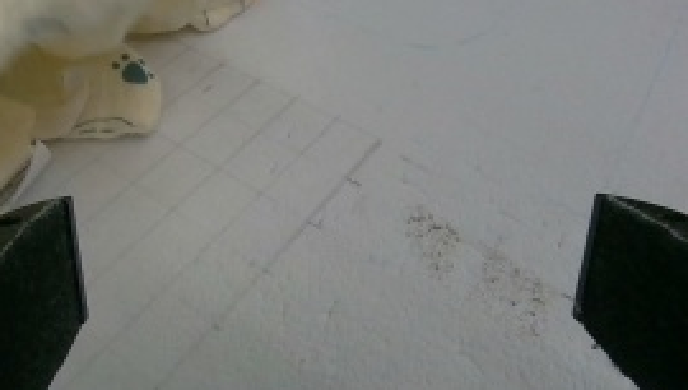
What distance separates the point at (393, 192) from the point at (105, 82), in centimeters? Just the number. 11.5
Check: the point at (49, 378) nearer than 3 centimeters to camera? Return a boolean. False
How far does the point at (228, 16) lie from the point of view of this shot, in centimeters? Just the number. 25.6
